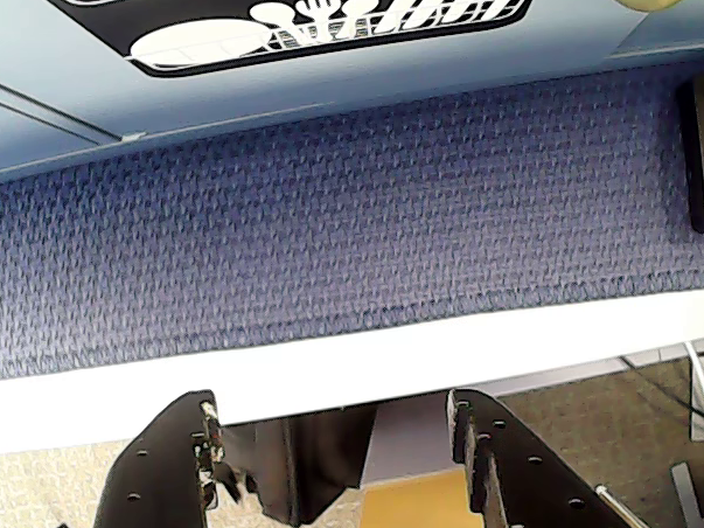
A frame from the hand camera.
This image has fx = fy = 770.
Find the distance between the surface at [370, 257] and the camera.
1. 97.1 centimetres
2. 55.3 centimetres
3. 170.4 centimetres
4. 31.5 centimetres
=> 4.
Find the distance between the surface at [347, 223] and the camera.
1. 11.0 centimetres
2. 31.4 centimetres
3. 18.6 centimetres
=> 2.
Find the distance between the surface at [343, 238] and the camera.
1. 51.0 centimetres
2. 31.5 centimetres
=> 2.
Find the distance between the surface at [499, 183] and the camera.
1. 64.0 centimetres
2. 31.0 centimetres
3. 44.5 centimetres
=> 2.
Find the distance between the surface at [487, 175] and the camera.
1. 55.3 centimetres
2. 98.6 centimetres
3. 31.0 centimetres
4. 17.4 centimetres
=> 3.
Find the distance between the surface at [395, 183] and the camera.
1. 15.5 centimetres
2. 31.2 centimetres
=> 2.
